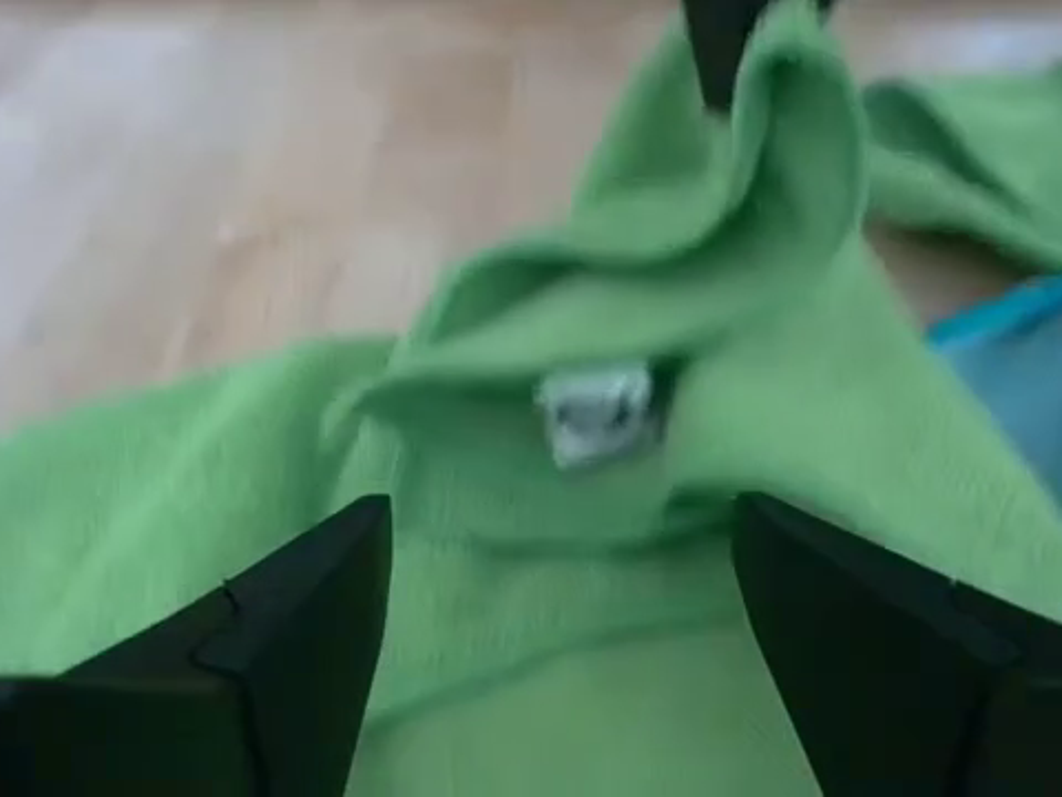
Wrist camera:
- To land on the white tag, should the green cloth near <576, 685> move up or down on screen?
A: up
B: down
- A
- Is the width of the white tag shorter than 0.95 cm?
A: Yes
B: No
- B
